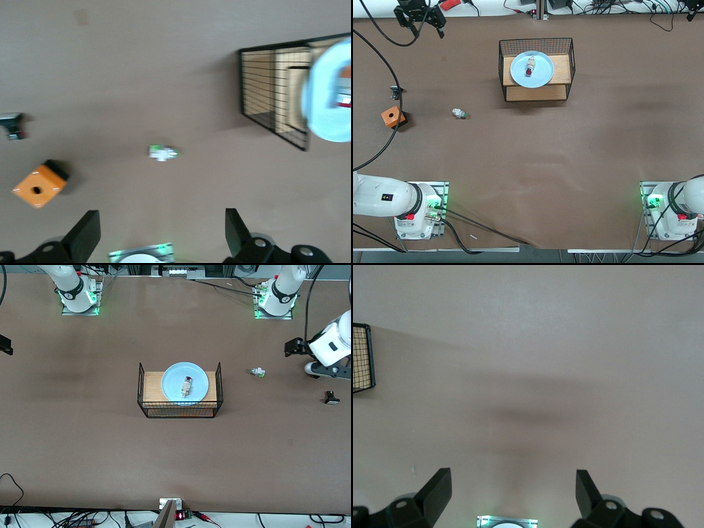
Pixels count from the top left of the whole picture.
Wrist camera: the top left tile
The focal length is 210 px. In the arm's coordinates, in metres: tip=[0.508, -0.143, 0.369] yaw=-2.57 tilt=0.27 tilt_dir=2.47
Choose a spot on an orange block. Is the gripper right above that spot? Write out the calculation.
Orange block: at (39, 185)
Where the gripper would land: (158, 107)
Offset right in the picture ≈ -0.278 m
Offset up in the picture ≈ -0.154 m
Picture right, in the arm's axes = (cos(yaw), sin(yaw)) = (cos(-2.57), sin(-2.57)) = (-0.841, -0.541)
Picture up, in the arm's axes = (-sin(yaw), cos(yaw)) = (0.541, -0.841)
Move = offset right × picture right + offset up × picture up = -0.278 × (-0.841, -0.541) + (-0.154) × (0.541, -0.841) = (0.150, 0.280) m
Target = tip + move = (0.508, -0.143) + (0.150, 0.280) = (0.658, 0.137) m
Distance to move = √(0.150² + 0.280²) = 0.318 m
Lined up (within 0.02 m)? 0.318 ≥ 0.02, so no
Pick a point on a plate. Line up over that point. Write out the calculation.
Plate: at (326, 109)
Where the gripper would land: (158, 107)
Offset right in the picture ≈ 0.311 m
Offset up in the picture ≈ 0.018 m
Picture right, in the arm's axes = (cos(yaw), sin(yaw)) = (cos(-2.57), sin(-2.57)) = (-0.841, -0.541)
Picture up, in the arm's axes = (-sin(yaw), cos(yaw)) = (0.541, -0.841)
Move = offset right × picture right + offset up × picture up = 0.311 × (-0.841, -0.541) + 0.018 × (0.541, -0.841) = (-0.252, -0.183) m
Target = tip + move = (0.508, -0.143) + (-0.252, -0.183) = (0.256, -0.326) m
Distance to move = √((-0.252)² + (-0.183)²) = 0.311 m
Already lined up (within 0.02 m)? 0.311 ≥ 0.02, so no
